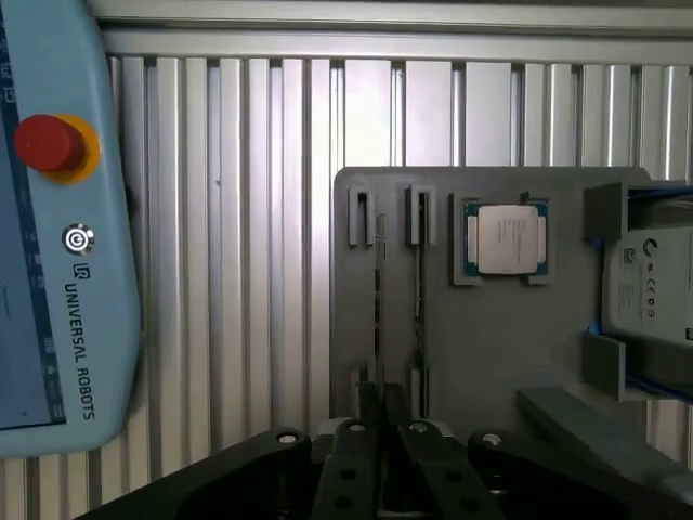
Distance of point <633, 236> from the lens?
10 inches

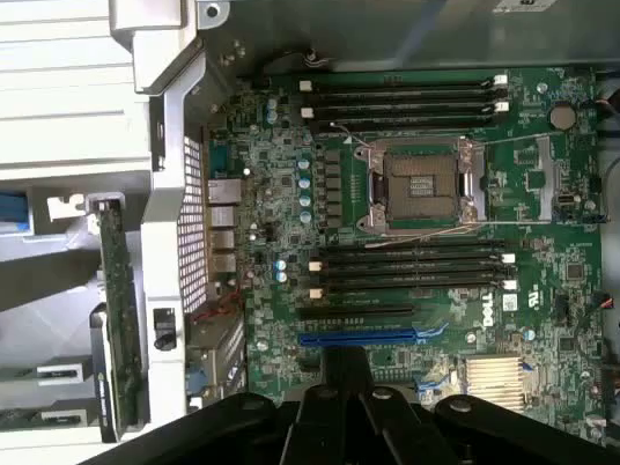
Distance of point <294, 362> from the lens?
14 inches

